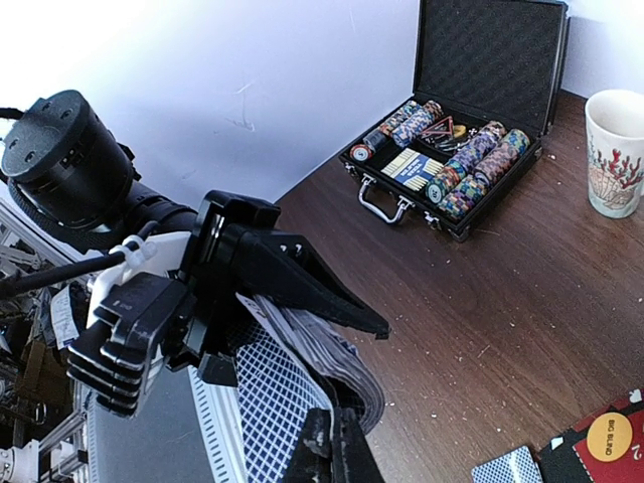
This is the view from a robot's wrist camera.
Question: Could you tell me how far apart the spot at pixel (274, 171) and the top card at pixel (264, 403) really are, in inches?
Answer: 25.9 in

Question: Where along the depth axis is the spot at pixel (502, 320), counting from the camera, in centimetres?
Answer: 34.3 cm

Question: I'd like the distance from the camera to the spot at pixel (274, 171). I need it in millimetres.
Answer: 737 mm

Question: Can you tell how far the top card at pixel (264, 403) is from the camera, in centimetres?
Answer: 11.9 cm

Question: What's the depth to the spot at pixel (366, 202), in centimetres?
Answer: 54.5 cm

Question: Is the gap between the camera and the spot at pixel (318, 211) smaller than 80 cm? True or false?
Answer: True

